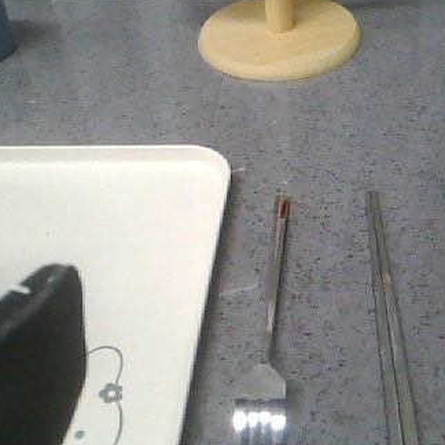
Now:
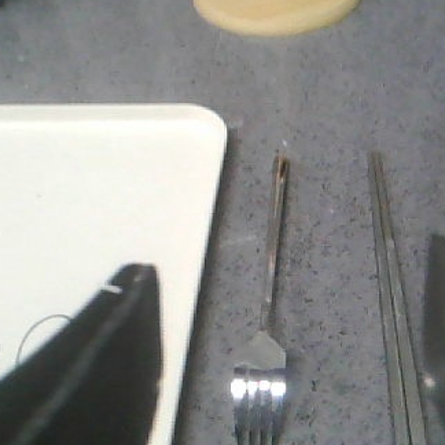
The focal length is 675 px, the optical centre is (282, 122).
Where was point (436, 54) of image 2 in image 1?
[431, 97]
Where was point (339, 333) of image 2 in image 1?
[338, 365]
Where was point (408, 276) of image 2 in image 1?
[405, 311]
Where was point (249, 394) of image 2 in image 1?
[250, 424]
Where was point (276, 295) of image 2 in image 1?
[277, 329]
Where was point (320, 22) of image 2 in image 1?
[320, 67]
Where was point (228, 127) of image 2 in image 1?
[231, 167]
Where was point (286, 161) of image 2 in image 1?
[287, 200]
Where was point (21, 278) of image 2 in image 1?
hidden
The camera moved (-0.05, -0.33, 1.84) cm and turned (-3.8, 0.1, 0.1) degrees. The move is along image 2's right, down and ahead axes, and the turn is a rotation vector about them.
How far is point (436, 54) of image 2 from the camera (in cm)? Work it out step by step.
Same point in image 1: (431, 97)
Lens distortion: small
Without the rotation = (431, 97) rotated by (3.8, -0.1, -0.1) degrees = (430, 52)
Shift in x = 430 - 436 = -6 px, too small to triangulate
Depth ~ 51.2 cm
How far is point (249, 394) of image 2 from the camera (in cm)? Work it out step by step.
Same point in image 1: (250, 424)
Lens distortion: small
Without the rotation = (250, 424) rotated by (3.8, -0.1, -0.1) degrees = (250, 372)
Shift in y = 372 - 394 = -22 px
Pixels from centre = 372 - 122 = 250 px
Depth = (focal length * move down - pixels from centre * move ahead) / shift = (675 * (-0.33) - 250 * 1.84) / (-22) = (-222.75 - 460) / (-22) = -682.75 / (-22) = 31.0 cm
